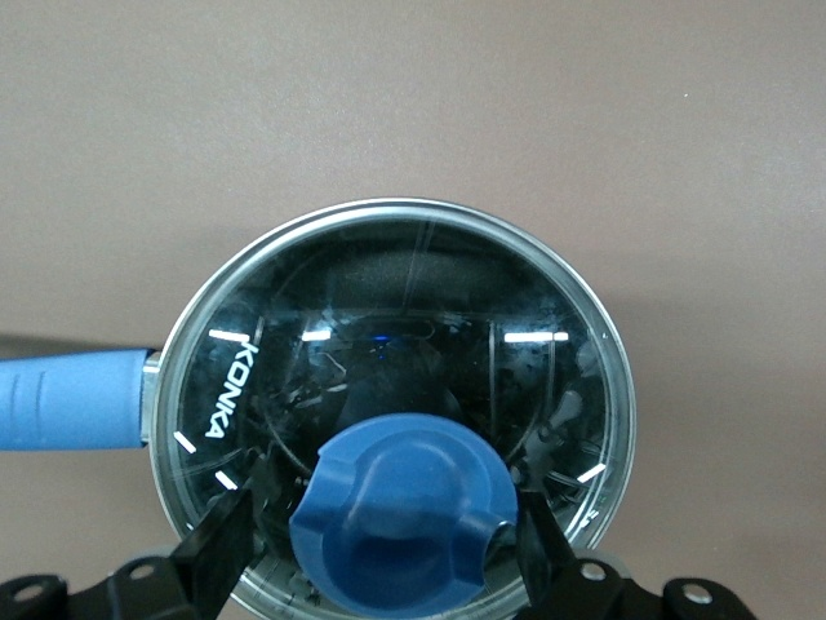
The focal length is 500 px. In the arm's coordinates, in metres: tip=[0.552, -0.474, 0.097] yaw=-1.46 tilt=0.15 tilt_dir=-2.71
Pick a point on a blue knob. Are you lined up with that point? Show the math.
Blue knob: pixel (402, 510)
Spot straight below the gripper: (385, 504)
Error right in the picture ≈ 0.005 m
Error up in the picture ≈ 0.018 m
Picture right, in the arm's axes = (cos(yaw), sin(yaw)) = (cos(-1.46), sin(-1.46)) = (0.111, -0.994)
Picture up, in the arm's axes = (-sin(yaw), cos(yaw)) = (0.994, 0.111)
Move = error right × picture right + error up × picture up = 0.005 × (0.111, -0.994) + 0.018 × (0.994, 0.111) = (0.018, -0.003) m
New position = tip + move = (0.552, -0.474) + (0.018, -0.003) = (0.570, -0.477) m
Length of the move = √(0.018² + (-0.003)²) = 0.018 m
Lined up (within 0.02 m)? 0.018 < 0.02, so yes
